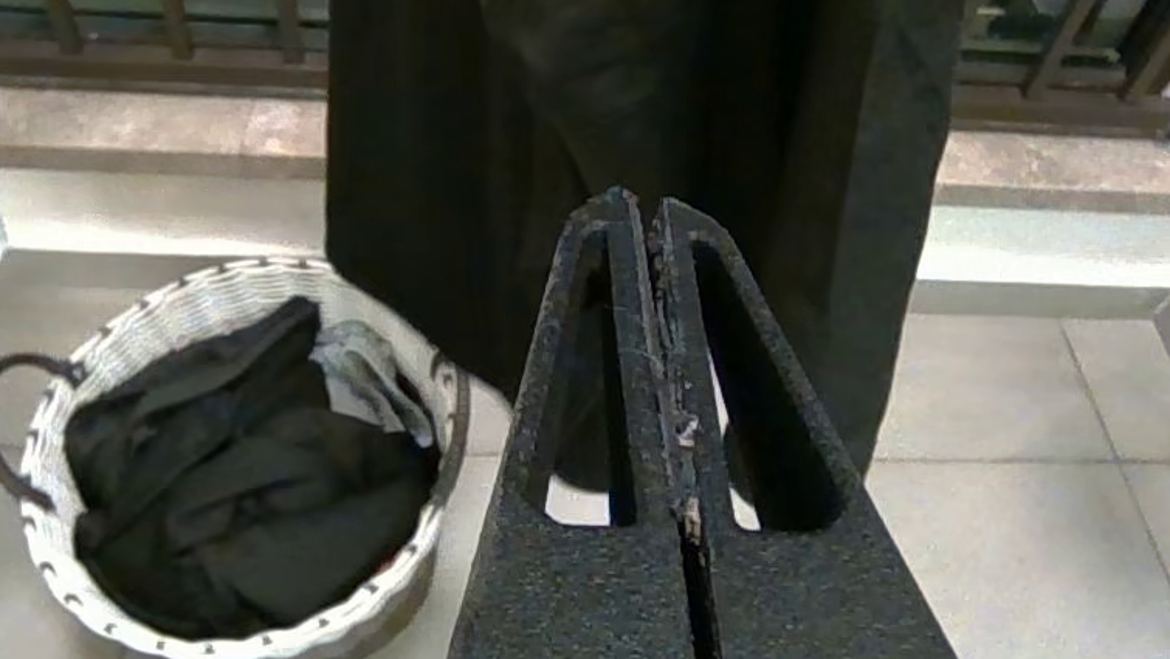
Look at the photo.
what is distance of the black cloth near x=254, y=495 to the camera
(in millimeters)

That's 841 millimeters.

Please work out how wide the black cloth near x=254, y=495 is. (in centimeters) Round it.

Something like 25 centimeters.

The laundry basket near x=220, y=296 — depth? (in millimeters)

Approximately 963 millimeters.

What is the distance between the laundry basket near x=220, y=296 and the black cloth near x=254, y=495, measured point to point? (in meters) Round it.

They're about 0.21 meters apart.

